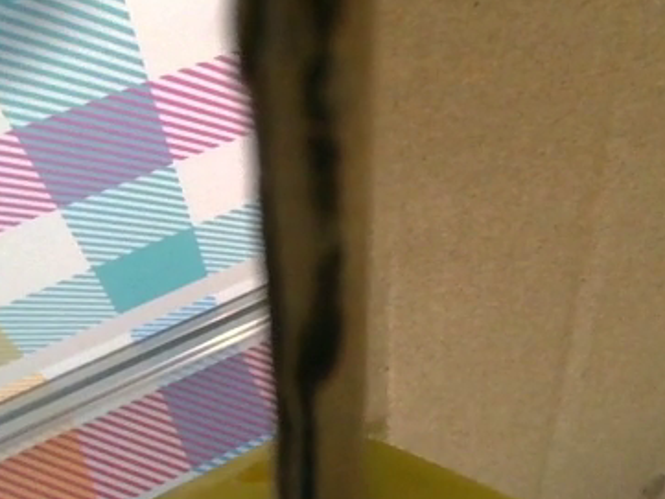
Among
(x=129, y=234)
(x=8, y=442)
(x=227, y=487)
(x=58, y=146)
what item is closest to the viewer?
(x=227, y=487)

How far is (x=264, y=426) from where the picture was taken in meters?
0.71

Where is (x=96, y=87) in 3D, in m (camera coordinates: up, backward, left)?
(0.100, -0.436, 0.145)

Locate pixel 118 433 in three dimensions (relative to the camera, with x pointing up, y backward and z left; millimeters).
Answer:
(-176, -702, 206)

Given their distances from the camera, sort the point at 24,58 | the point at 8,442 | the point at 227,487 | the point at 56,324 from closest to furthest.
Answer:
the point at 227,487
the point at 24,58
the point at 56,324
the point at 8,442

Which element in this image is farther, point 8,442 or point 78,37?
point 8,442

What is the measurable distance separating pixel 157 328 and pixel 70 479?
15.8 centimetres

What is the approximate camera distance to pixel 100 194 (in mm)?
515

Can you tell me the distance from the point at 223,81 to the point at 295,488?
432 millimetres

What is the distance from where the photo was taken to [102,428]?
70.5cm

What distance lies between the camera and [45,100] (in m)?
0.42

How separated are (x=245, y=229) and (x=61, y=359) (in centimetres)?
21.5

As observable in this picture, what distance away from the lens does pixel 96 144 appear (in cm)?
47.4

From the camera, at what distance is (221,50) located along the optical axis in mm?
459

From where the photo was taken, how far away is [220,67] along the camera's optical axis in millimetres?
470

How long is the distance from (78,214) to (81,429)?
276mm

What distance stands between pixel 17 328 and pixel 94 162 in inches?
7.72

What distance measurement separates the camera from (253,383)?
72.7 centimetres

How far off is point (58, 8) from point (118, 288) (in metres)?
0.30

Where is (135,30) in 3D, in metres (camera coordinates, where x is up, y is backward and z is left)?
(0.128, -0.414, 0.115)

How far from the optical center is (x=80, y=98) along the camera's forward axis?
436mm

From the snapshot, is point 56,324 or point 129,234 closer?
point 129,234
